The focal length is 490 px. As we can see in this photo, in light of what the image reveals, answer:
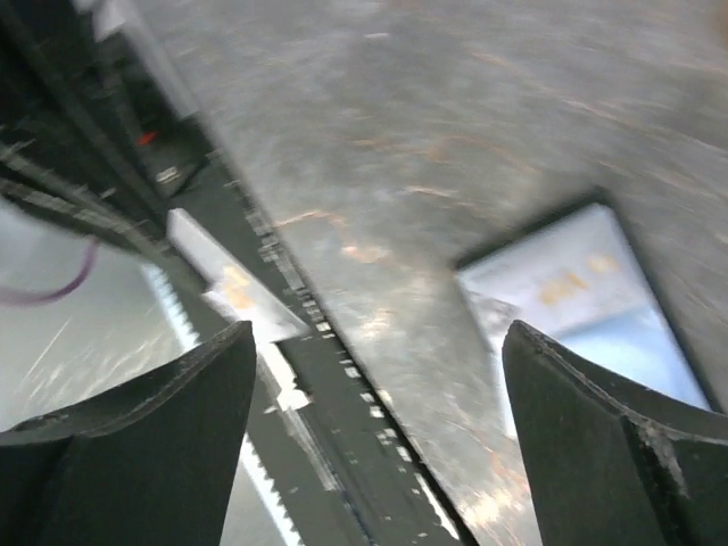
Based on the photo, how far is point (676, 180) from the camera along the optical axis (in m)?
0.267

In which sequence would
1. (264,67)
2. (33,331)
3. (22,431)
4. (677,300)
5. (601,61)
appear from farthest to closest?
(33,331)
(264,67)
(601,61)
(677,300)
(22,431)

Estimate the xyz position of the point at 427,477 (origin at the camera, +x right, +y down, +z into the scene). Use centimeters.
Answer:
(4.3, 13.7, 32.7)

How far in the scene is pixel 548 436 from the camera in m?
0.107

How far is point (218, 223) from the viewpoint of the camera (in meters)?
0.433

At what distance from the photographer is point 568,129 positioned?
29.7 centimetres

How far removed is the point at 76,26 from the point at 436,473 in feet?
0.993

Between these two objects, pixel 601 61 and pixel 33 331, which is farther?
pixel 33 331

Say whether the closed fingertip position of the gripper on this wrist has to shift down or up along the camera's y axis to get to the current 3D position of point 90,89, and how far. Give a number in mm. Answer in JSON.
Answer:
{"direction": "up", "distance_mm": 71}

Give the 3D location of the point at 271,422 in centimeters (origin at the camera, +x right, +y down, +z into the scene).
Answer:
(-7.2, 11.8, 38.9)

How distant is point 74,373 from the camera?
1.683ft

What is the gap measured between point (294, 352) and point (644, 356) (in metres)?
0.243

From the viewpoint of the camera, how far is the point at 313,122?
0.391 meters

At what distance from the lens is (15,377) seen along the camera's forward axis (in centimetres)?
56.3

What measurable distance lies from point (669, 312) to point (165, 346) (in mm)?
398

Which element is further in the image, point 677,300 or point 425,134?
point 425,134

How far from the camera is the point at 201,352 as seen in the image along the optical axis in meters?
0.117

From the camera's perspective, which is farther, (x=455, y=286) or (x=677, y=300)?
(x=455, y=286)

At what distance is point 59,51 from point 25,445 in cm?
12.2

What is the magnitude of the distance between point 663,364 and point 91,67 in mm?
287

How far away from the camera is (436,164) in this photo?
0.338 m

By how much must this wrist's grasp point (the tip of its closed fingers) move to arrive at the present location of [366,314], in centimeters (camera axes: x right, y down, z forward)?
(-0.2, 1.3, 20.7)

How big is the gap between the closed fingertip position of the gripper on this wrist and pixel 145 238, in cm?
8.6

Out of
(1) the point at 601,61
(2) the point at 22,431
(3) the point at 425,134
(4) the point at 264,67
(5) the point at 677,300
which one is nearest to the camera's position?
(2) the point at 22,431

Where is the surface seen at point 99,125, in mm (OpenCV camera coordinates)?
(-80, -45, 151)

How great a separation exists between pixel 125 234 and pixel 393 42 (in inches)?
10.33

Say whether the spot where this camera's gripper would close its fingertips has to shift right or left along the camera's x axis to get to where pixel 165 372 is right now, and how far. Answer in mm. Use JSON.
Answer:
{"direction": "left", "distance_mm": 46}
